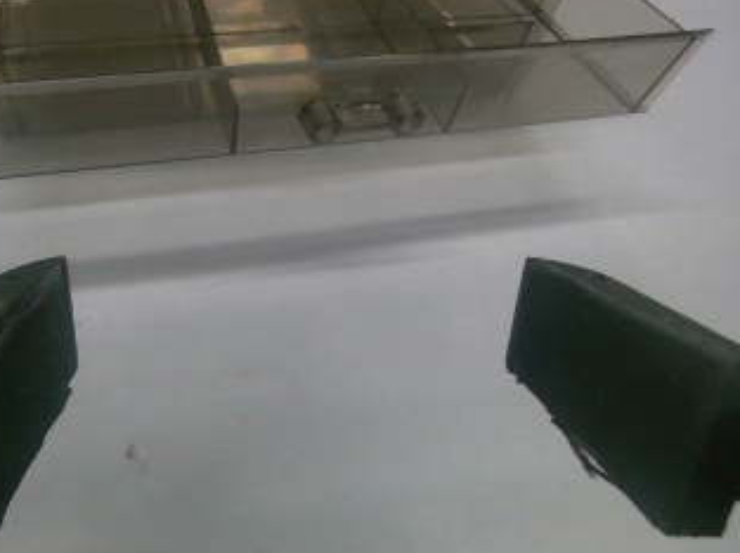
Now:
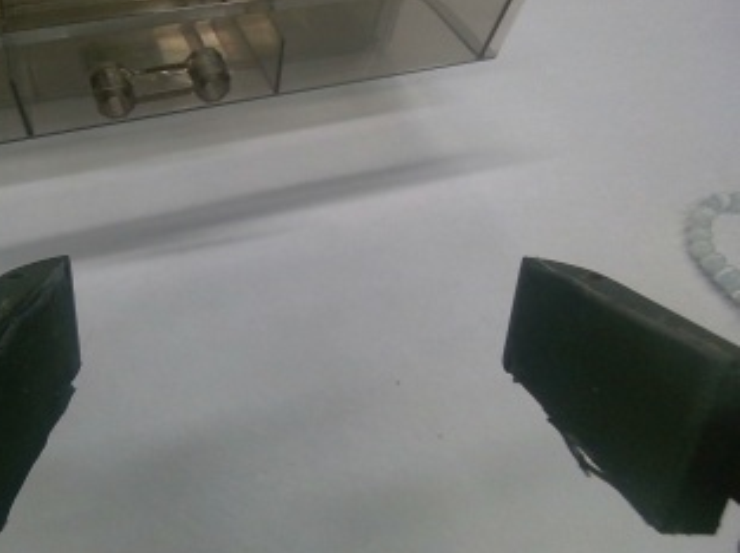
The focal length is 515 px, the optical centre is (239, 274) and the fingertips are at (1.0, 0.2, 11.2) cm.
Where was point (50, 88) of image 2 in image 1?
[262, 115]
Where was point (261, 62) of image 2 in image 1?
[430, 104]
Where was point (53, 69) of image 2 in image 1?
[263, 100]
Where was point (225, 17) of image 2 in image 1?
[418, 65]
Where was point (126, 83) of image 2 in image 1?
[334, 115]
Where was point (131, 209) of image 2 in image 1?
[293, 225]
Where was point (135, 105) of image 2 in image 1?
[338, 134]
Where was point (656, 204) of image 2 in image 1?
out of view
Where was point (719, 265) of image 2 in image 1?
out of view
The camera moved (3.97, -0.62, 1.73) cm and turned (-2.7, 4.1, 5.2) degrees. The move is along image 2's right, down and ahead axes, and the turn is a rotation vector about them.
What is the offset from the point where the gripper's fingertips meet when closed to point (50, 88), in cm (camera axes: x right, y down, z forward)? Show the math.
In image 1: (262, 115)
Lens distortion: small
With the camera's turn undone = (262, 115) rotated by (2.7, -4.1, -5.2) degrees = (209, 88)
Disparity in x = 209 - 50 = 159 px
Pixels from centre = 209 - 239 = -30 px
Depth = (focal length × move right - pixels from centre × move ahead) / disparity = (515 × 3.97 - (-30) × 1.73) / 159 = (2044.55 - (-51.9)) / 159 = 2096.45 / 159 = 13.2 cm
Right of the camera = (x - centre x) × depth / focal length = (50 - 239) × 13.2 / 515 = -4.8 cm
Down from the camera = (y - centre y) × depth / focal length = (88 - 274) × 13.2 / 515 = -4.8 cm
From the fingertips = (right, down, depth) - fingertips = (-4.8, -4.8, 13.2) - (1.0, 0.2, 11.2) = (-5.8, -5.0, 2.0) cm
Between the fingers? no
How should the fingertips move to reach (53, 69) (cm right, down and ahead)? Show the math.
In image 1: (263, 100)
Lens distortion: small
With the camera's turn undone = (263, 100) rotated by (2.7, -4.1, -5.2) degrees = (209, 73)
Disparity in x = 209 - 53 = 156 px
Pixels from centre = 209 - 239 = -30 px
Depth = (focal length × move right - pixels from centre × move ahead) / disparity = (515 × 3.97 - (-30) × 1.73) / 156 = (2044.55 - (-51.9)) / 156 = 2096.45 / 156 = 13.4 cm
Right of the camera = (x - centre x) × depth / focal length = (53 - 239) × 13.4 / 515 = -4.8 cm
Down from the camera = (y - centre y) × depth / focal length = (69 - 274) × 13.4 / 515 = -5.3 cm
From the fingertips = (right, down, depth) - fingertips = (-4.8, -5.3, 13.4) - (1.0, 0.2, 11.2) = (-5.8, -5.5, 2.2) cm
Between the fingers? no
